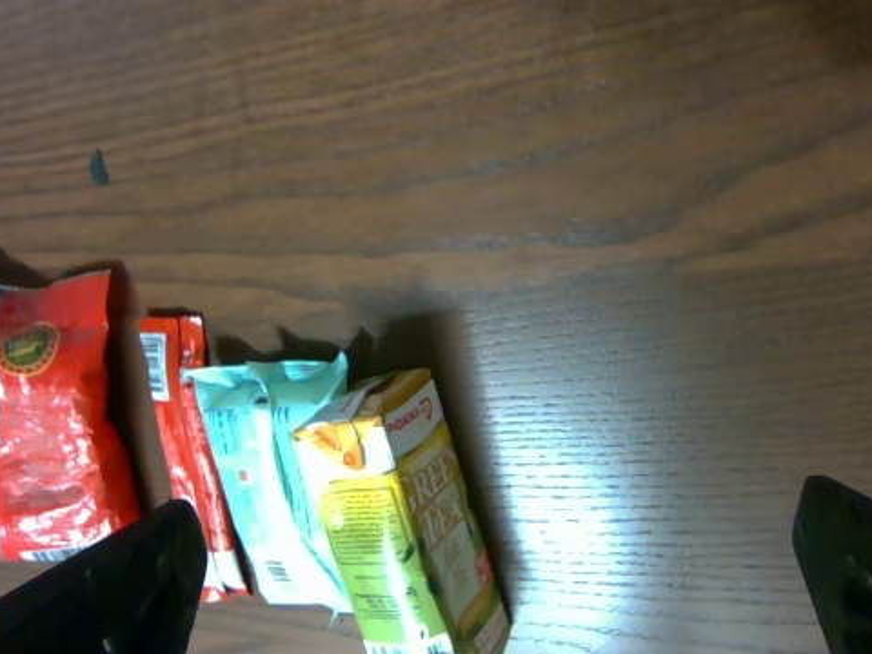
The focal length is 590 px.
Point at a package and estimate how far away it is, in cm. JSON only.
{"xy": [19, 444], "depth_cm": 27.7}
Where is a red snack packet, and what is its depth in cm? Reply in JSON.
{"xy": [171, 336], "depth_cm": 28.1}
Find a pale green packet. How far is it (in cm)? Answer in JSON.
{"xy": [260, 398], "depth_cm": 25.3}
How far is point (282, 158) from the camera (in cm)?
25.1
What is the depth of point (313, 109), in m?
0.242
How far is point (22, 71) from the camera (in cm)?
27.5
